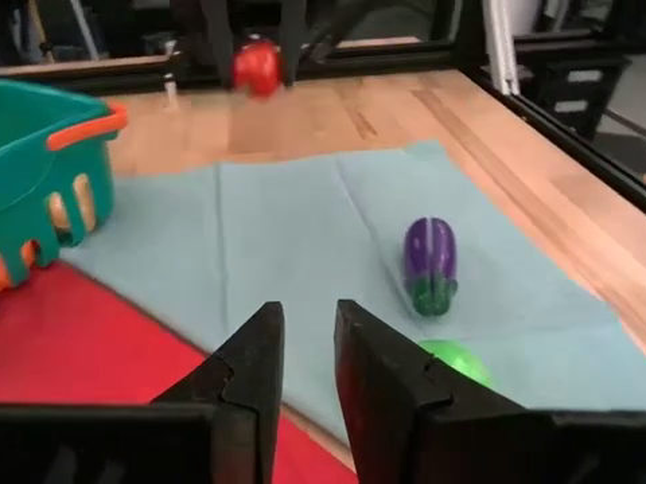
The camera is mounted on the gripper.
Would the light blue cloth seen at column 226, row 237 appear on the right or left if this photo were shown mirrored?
Right.
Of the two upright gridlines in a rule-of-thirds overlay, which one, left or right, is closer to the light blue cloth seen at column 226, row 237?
Left.
